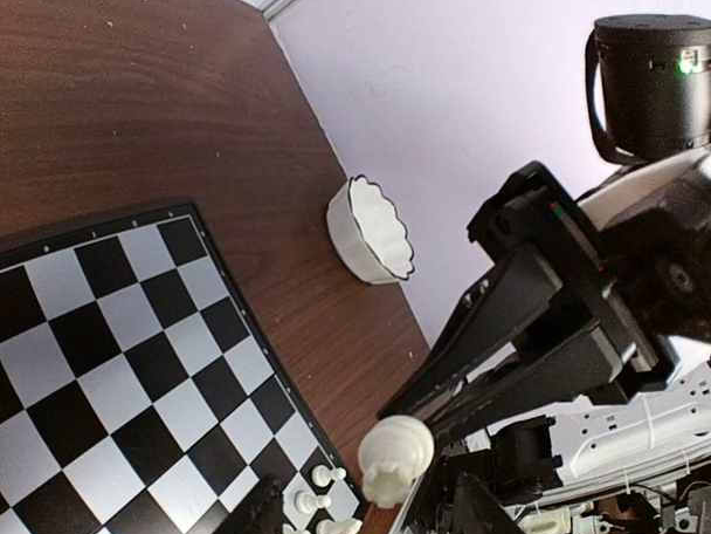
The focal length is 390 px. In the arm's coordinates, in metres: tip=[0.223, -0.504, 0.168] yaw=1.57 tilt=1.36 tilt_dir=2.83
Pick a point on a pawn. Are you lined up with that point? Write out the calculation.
Pawn: at (323, 477)
Where the gripper would land if lowered straight down: (140, 509)
Error right in the image ≈ 0.124 m
Error up in the image ≈ 0.057 m
Image right, in the arm's axes = (cos(yaw), sin(yaw)) = (cos(1.57), sin(1.57)) = (0.001, 1.000)
Image up, in the arm's axes = (-sin(yaw), cos(yaw)) = (-1.000, 0.001)
Move = error right × image right + error up × image up = 0.124 × (0.001, 1.000) + 0.057 × (-1.000, 0.001) = (-0.057, 0.124) m
Target = tip + move = (0.223, -0.504) + (-0.057, 0.124) = (0.166, -0.380) m
Length of the move = √((-0.057)² + 0.124²) = 0.136 m
Lined up (within 0.02 m)? 0.136 ≥ 0.02, so no
